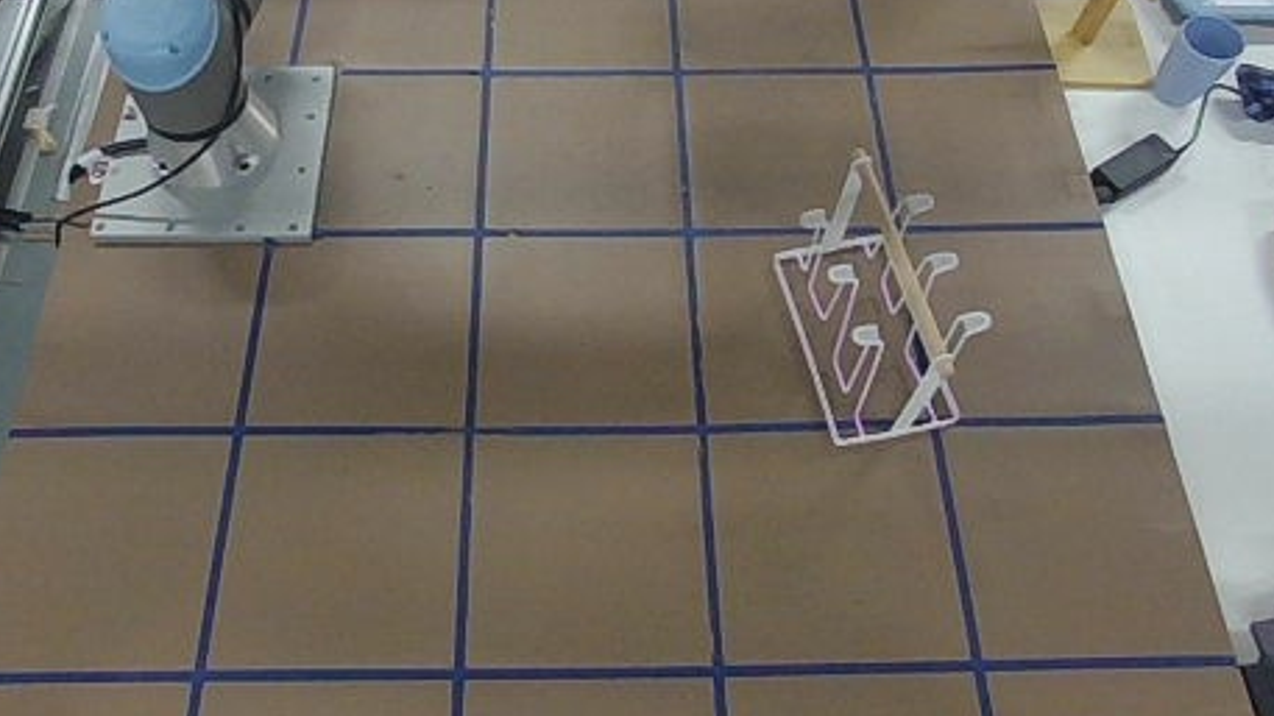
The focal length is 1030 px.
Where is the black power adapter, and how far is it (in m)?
(1110, 176), 1.282 m
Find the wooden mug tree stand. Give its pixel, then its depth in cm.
(1096, 34), 139.5 cm
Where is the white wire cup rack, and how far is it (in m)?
(860, 293), 1.140 m
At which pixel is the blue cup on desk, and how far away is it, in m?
(1197, 57), 1.290 m
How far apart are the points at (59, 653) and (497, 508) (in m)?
0.424
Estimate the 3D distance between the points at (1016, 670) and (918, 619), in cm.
9.3
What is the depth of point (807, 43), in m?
1.318
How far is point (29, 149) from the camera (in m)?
2.245
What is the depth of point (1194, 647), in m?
0.949
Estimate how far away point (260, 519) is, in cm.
101.9
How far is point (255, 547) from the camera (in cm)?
100.5
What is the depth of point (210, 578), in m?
0.989
